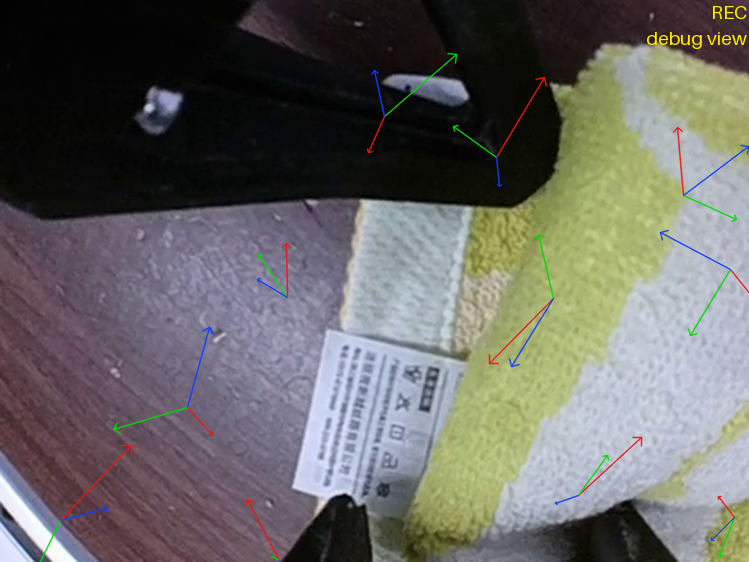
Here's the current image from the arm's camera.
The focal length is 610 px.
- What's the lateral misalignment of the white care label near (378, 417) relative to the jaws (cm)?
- Roughly 2 centimeters to the left for the white care label near (378, 417).
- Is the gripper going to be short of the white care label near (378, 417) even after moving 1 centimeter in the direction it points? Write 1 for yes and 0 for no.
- 1
